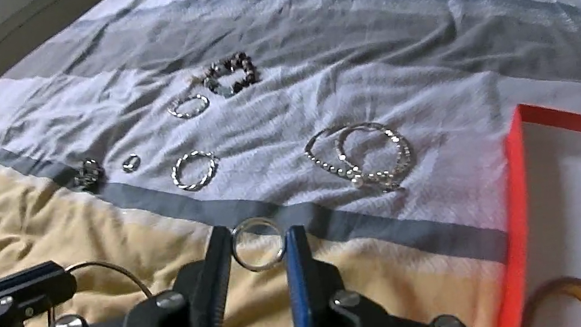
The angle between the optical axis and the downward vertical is 43°.
